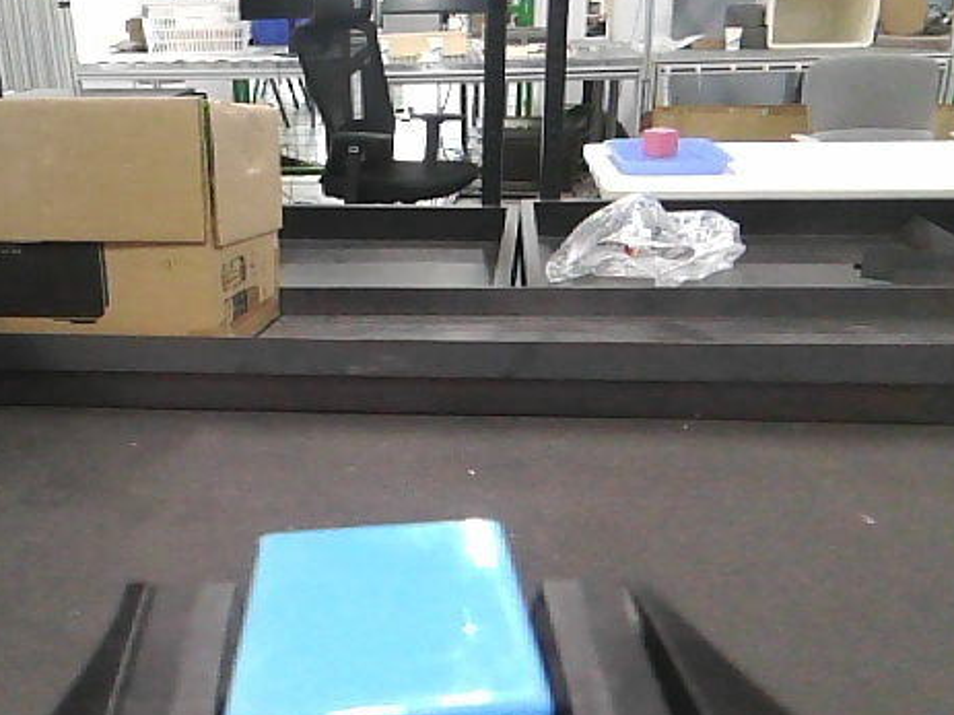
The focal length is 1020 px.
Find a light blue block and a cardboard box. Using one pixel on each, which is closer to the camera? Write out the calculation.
Light blue block: at (390, 713), depth ≈ 8.8 cm
Cardboard box: at (91, 217), depth ≈ 94.3 cm
Compare the depths: 8.8 < 94.3
Answer: light blue block
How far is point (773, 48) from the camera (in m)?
3.539
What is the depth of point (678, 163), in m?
2.111
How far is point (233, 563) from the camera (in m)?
0.732
